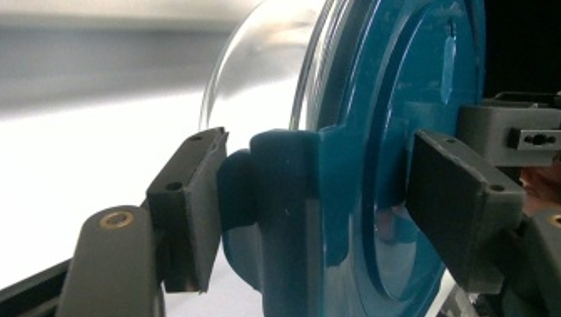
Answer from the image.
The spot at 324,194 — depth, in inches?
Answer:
3.3in
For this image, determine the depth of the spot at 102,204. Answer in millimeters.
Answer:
180mm
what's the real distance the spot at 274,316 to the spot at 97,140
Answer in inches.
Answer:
5.6in
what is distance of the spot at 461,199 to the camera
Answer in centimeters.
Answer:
8.1cm
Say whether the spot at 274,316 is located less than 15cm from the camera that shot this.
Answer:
yes
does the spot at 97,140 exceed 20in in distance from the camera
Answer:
no
